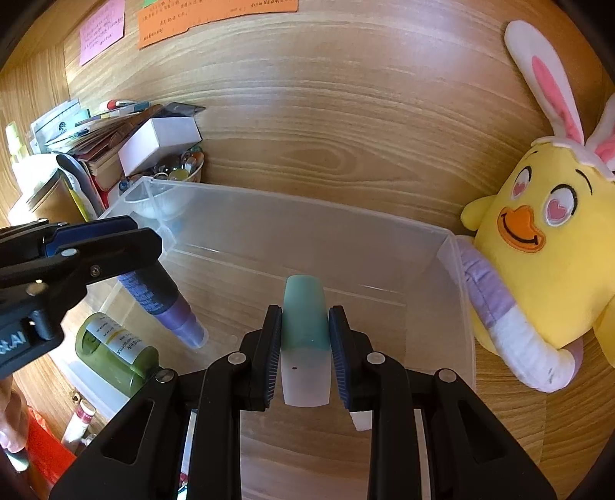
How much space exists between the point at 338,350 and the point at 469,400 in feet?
0.176

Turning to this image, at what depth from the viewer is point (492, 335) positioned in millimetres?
94

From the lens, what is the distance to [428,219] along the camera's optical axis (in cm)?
23.0

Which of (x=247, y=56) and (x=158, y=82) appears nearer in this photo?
(x=247, y=56)

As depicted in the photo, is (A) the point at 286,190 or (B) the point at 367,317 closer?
(B) the point at 367,317

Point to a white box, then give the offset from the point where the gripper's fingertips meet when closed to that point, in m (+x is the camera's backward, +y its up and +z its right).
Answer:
[162, 142], offset (-0.049, 0.143, -0.135)

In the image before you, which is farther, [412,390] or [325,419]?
[325,419]

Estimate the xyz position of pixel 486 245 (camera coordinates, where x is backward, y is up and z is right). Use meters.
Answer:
(-0.130, 0.007, 0.129)

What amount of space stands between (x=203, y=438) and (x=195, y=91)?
11.35 inches

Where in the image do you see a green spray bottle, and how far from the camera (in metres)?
(115, 354), 0.099 metres

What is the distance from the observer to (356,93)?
0.546ft

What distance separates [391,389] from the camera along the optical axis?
0.199 feet

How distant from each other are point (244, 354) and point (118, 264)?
0.219ft

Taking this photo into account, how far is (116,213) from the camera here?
14.6cm

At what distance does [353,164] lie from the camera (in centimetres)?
21.7

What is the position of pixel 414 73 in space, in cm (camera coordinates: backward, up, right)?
(-13.6, 14.8, 9.1)

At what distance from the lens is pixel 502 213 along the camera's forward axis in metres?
0.121

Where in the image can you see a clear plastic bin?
(269, 215)

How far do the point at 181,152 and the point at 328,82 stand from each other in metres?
0.173

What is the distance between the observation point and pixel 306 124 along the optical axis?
20.1 centimetres
